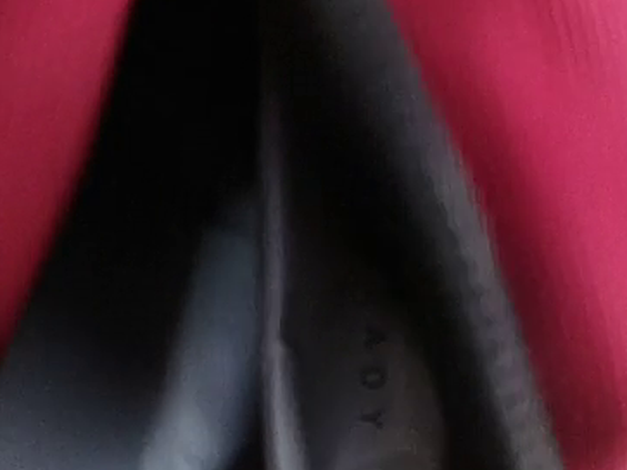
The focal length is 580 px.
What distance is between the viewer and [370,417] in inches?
2.30

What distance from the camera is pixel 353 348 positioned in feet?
0.194

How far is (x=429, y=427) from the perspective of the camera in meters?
0.059

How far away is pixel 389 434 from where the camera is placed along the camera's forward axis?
58mm

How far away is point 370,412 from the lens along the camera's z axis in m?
0.058

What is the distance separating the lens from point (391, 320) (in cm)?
6.0
